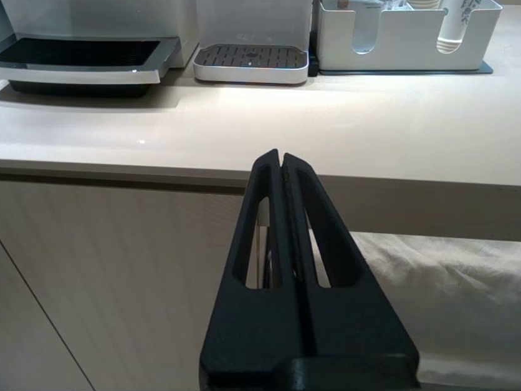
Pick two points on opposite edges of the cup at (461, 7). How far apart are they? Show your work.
Real size ≈ 4.9 cm
Edge pixels: (442, 2), (473, 10)
Size in pixels = √((473 - 442)² + (10 - 2)²) = 32 px
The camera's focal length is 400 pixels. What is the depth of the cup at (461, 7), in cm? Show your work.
Distance from the camera = focal length · real size / size in pixels = 400 · 4.9 / 32 = 61.3 cm
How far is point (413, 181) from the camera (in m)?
0.480
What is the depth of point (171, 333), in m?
0.764
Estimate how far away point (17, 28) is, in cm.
68.9
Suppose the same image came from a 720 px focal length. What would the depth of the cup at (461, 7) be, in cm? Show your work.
Distance from the camera = focal length · real size / size in pixels = 720 · 4.9 / 32 = 110.3 cm
